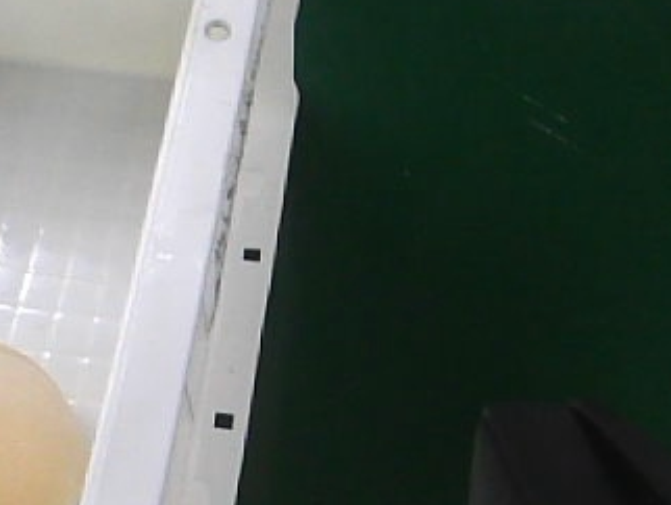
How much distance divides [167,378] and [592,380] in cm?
24.3

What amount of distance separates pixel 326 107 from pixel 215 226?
0.761 feet

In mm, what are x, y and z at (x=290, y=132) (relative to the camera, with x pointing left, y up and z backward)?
(18, 49, -423)

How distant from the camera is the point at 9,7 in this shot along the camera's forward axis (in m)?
0.433

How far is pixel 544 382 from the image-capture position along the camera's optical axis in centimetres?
39.6

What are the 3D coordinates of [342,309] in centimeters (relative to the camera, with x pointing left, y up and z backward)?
(-0.3, -2.2, -40.0)

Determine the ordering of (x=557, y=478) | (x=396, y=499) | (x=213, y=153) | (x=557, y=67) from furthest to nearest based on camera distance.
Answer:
(x=557, y=67), (x=396, y=499), (x=213, y=153), (x=557, y=478)

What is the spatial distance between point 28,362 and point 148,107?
0.131 meters

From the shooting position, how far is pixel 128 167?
0.435m

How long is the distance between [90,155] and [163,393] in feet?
0.869

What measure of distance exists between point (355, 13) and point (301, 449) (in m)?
0.196

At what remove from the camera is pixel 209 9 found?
0.743 feet

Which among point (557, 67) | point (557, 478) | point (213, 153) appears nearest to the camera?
point (557, 478)

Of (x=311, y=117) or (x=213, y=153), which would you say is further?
(x=311, y=117)

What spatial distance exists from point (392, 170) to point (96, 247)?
0.414ft

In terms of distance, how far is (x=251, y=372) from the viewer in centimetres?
38.8

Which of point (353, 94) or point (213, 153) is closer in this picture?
point (213, 153)

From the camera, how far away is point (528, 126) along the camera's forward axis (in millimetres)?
453

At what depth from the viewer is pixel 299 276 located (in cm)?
40.3

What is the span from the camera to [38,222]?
1.378 feet

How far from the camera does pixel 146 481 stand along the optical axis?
0.598ft

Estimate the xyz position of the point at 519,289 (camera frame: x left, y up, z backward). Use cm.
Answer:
(-7.1, -1.4, -41.2)

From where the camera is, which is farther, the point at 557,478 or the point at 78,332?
the point at 78,332
